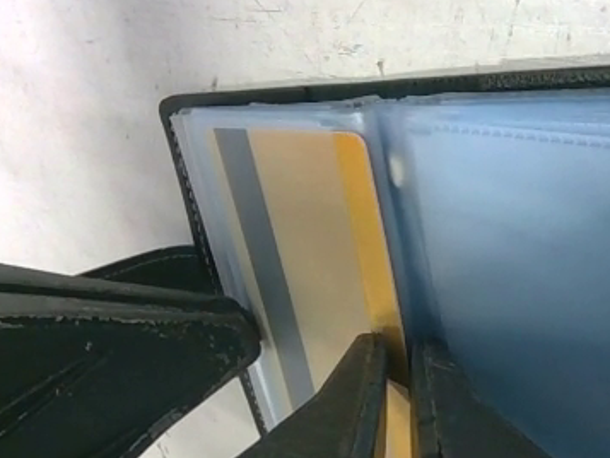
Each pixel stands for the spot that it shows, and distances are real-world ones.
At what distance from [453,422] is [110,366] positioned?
10.0cm

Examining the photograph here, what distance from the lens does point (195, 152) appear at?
184 millimetres

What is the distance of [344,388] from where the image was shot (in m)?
0.109

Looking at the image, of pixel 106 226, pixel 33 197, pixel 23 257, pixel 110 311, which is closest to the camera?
pixel 110 311

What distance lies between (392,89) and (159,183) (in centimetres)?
10.1

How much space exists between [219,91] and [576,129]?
96 mm

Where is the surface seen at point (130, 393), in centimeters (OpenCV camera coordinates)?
(-3.9, 3.8, 17.5)

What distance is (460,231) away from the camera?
12.6 centimetres

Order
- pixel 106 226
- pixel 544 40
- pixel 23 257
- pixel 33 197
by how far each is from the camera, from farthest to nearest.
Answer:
pixel 23 257 → pixel 33 197 → pixel 106 226 → pixel 544 40

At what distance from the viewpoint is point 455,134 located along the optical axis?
0.120 metres

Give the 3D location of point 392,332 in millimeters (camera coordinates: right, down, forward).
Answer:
(18, 21, 148)

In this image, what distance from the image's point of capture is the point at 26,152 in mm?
285

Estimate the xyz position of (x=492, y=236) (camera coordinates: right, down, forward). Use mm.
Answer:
(31, 1, 120)

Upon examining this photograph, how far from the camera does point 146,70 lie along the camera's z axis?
19.8 centimetres

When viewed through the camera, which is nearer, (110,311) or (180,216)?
(110,311)

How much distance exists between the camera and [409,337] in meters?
0.145

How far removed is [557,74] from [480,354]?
5.2cm

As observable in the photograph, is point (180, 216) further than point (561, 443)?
Yes

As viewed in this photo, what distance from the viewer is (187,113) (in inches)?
7.13

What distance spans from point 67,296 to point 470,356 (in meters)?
0.091

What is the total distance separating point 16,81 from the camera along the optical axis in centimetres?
26.7

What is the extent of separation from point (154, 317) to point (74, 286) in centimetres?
1.9

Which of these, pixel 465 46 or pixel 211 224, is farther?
pixel 211 224
